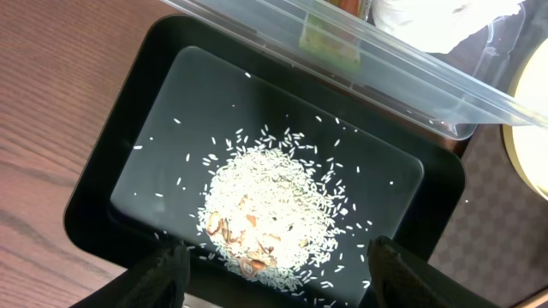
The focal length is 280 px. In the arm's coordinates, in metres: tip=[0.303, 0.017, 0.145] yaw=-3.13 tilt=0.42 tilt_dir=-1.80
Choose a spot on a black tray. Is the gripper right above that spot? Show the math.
Black tray: pixel (113, 235)
Where the gripper would land: (256, 185)
Gap right in the image ≈ -0.118 m
Gap up in the image ≈ -0.042 m
Image right, in the arm's axes = (cos(yaw), sin(yaw)) = (cos(-3.13), sin(-3.13)) = (-1.000, -0.012)
Image up, in the arm's axes = (-sin(yaw), cos(yaw)) = (0.012, -1.000)
Move = gap right * image right + gap up * image up = -0.118 * (-1.000, -0.012) + (-0.042) * (0.012, -1.000) = (0.117, 0.043) m
Goal = tip + move = (0.303, 0.017) + (0.117, 0.043) = (0.420, 0.060) m
Distance to move = sqrt(0.117^2 + 0.043^2) = 0.125 m
Lined up (within 0.02 m)? 0.125 >= 0.02, so no
